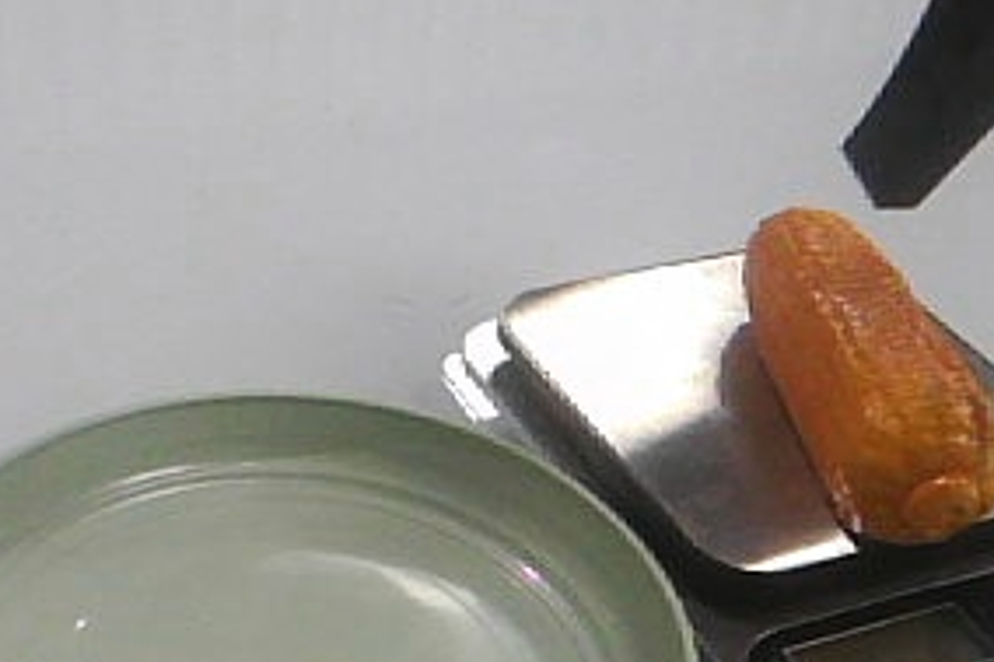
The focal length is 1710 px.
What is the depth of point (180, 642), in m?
0.435
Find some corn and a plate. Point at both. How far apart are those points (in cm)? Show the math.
Corn: pixel (887, 404), depth ≈ 42.9 cm
Plate: pixel (243, 565), depth ≈ 46.0 cm
Gap in the image plane ≈ 16.9 cm
Depth gap = 46.0 - 42.9 = 3.1 cm
Straight-line distance = sqrt(gap in the image plane^2 + depth gap^2) = sqrt(16.9^2 + 3.1^2) = 17.2 cm
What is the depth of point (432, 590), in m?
0.459
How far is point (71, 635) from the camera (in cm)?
43.1
